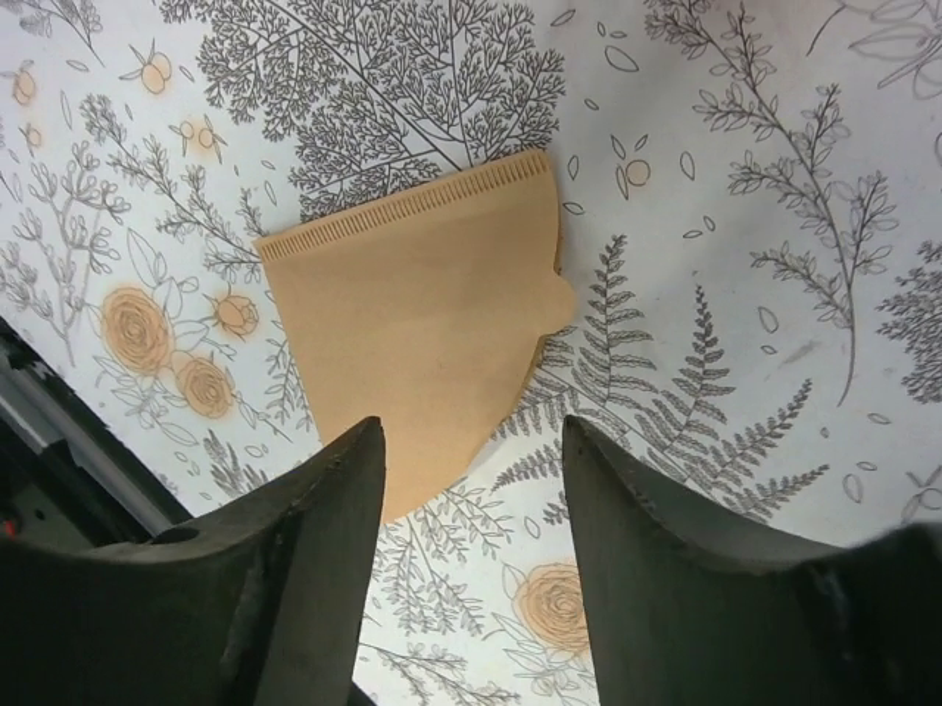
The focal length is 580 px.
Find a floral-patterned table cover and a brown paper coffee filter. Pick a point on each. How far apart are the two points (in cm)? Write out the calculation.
Floral-patterned table cover: pixel (746, 150), depth ≈ 16.2 cm
Brown paper coffee filter: pixel (420, 297), depth ≈ 20.3 cm
Gap in the image plane ≈ 10.3 cm
Depth gap = 20.3 − 16.2 = 4.1 cm
Distance = √(gap in the image plane² + depth gap²) = √(10.3² + 4.1²) = 11.1 cm
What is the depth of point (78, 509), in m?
0.291
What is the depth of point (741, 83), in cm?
15.8
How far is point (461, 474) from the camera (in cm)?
21.9
